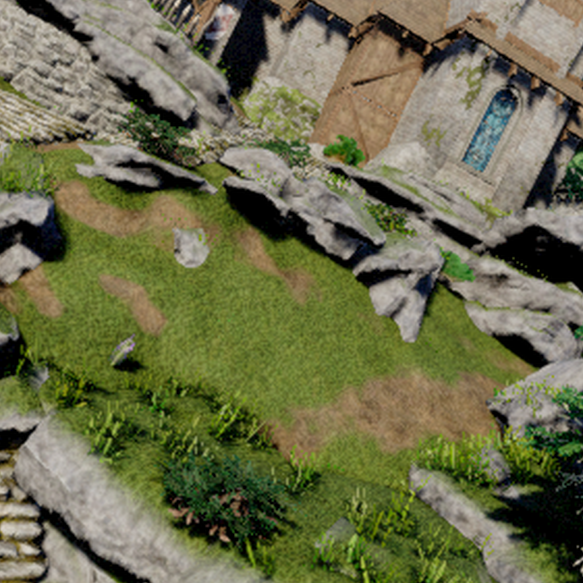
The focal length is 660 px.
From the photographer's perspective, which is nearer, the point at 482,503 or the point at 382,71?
the point at 482,503

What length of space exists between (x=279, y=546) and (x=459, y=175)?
22.7m

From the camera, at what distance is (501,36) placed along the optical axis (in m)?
28.9

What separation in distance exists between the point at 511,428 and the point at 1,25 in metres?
20.2

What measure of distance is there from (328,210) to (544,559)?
11.1 m

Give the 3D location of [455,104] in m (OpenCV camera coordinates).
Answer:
(7.02, -8.12, 28.72)

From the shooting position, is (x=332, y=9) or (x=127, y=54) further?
(x=332, y=9)

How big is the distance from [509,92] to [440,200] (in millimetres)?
6612

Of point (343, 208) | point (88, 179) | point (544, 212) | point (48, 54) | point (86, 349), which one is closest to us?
point (86, 349)

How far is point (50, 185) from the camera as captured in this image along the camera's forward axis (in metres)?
15.3

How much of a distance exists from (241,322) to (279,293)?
6.05 ft

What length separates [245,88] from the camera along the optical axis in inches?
1377

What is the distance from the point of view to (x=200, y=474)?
10.7 metres

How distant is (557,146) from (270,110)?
47.6ft

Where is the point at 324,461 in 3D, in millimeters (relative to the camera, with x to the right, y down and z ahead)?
(728, 3847, 15282)

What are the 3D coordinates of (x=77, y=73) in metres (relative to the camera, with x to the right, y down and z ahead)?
(-7.51, -7.67, 22.82)

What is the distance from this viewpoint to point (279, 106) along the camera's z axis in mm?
32547

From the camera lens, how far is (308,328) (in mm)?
18161

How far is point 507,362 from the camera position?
23806 mm

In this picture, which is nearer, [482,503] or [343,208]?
[482,503]

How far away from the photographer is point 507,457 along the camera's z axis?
15328 millimetres

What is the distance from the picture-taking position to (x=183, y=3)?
4535cm

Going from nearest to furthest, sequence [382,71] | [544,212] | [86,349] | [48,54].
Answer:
[86,349] < [48,54] < [544,212] < [382,71]
